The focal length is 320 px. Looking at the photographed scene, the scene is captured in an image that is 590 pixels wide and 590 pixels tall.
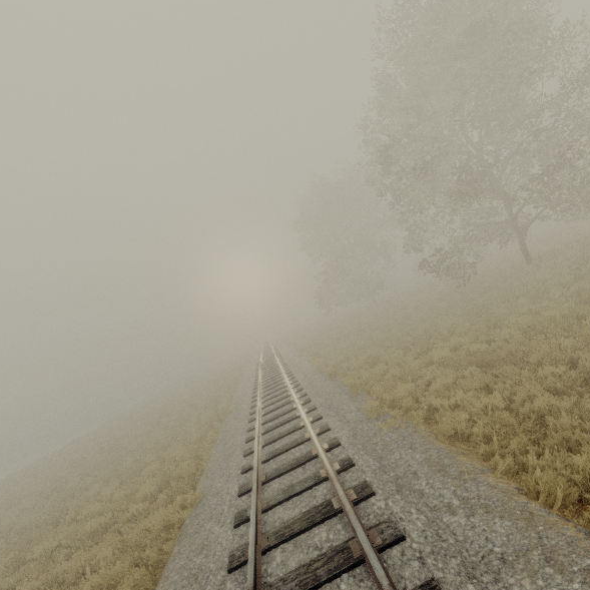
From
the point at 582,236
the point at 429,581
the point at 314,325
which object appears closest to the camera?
the point at 429,581

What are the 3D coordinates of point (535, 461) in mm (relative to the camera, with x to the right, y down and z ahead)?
(3607, 2509, 4836)

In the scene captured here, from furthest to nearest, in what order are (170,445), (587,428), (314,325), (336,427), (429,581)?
1. (314,325)
2. (170,445)
3. (336,427)
4. (587,428)
5. (429,581)

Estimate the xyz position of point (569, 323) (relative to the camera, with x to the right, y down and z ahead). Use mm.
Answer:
(8377, 879, 9936)

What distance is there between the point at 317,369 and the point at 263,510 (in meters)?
11.0

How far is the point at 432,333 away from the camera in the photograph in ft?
50.5

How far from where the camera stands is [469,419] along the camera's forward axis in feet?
22.9

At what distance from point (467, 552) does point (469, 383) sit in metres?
5.09

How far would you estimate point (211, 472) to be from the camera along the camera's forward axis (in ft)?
30.8

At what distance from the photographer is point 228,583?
4.49m

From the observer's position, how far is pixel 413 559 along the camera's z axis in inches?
144

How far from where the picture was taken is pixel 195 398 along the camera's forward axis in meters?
28.1

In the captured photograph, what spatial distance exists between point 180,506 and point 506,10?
72.4ft

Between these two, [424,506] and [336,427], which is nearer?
[424,506]

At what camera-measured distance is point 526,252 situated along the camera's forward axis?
2065 centimetres

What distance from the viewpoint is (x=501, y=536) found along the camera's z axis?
3647 millimetres

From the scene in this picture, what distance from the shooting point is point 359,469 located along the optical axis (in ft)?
19.4

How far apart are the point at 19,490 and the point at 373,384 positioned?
24.9 m

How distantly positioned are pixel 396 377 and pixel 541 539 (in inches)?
317

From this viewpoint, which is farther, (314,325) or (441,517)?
(314,325)

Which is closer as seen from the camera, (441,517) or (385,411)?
(441,517)
